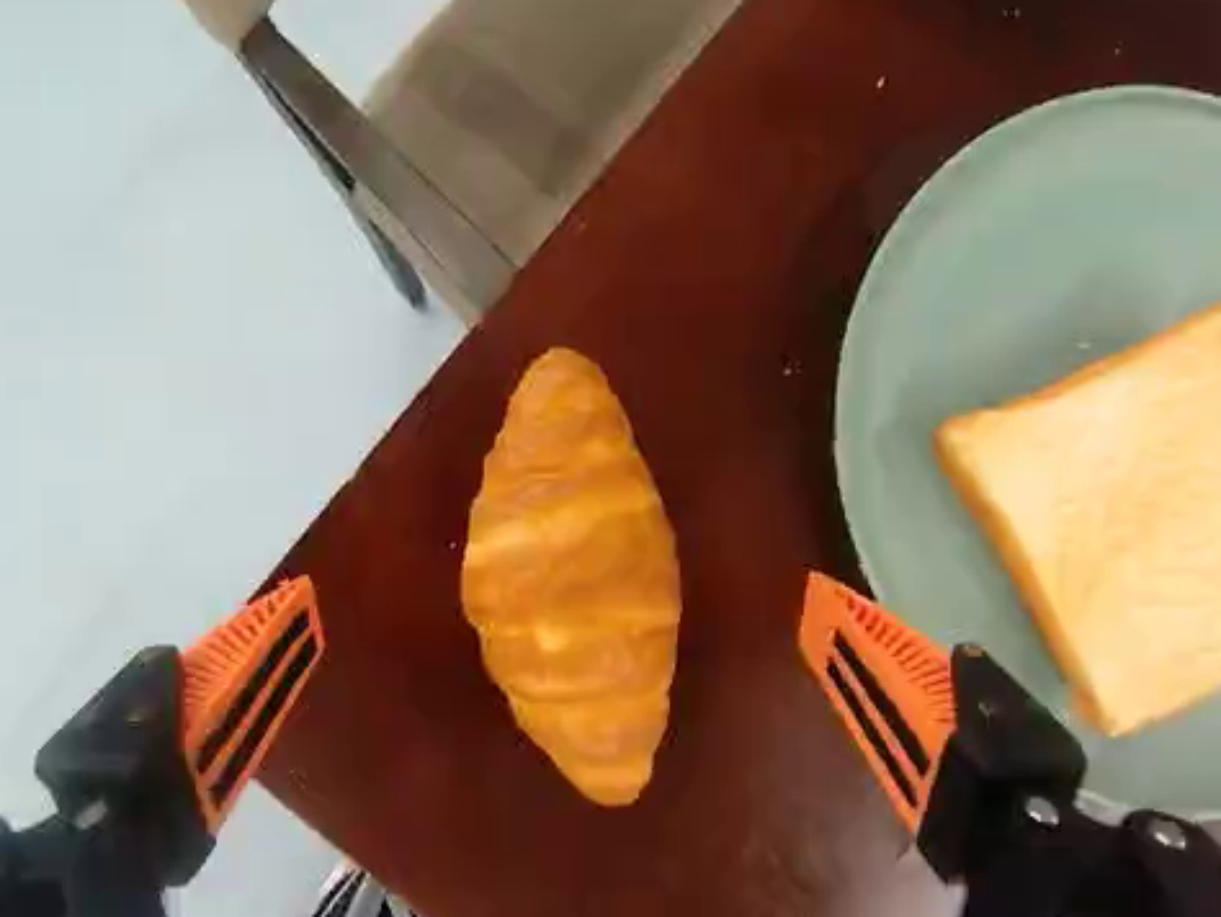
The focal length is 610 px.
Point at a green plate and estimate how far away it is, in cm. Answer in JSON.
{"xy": [1111, 209], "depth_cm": 22.6}
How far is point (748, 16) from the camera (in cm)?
24.0
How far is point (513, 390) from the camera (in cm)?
22.5
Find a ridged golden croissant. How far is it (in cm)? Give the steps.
Position in the image: (573, 562)
Edge pixels: (553, 763), (593, 363)
Span in pixels = √((593 - 553)² + (763 - 363)²) = 402 px
Actual span ≈ 12.6 cm
Depth = focal length · actual span / span in pixels = 610 · 12.6 / 402 = 19.1 cm
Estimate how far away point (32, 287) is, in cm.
95.4
